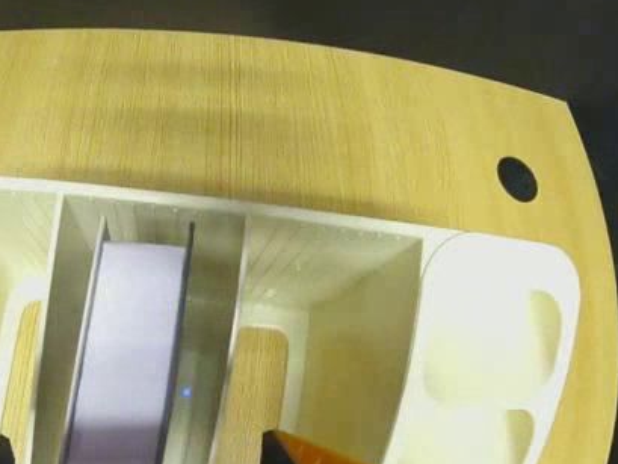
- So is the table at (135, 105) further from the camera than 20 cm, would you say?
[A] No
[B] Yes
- B
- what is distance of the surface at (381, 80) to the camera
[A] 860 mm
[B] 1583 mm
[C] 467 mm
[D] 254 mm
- C
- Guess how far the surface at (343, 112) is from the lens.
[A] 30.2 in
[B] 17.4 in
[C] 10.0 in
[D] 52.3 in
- B
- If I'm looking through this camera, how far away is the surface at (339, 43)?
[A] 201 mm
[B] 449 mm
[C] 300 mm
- B
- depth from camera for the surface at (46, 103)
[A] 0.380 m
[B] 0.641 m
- A
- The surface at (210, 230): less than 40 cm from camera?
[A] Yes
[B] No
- A
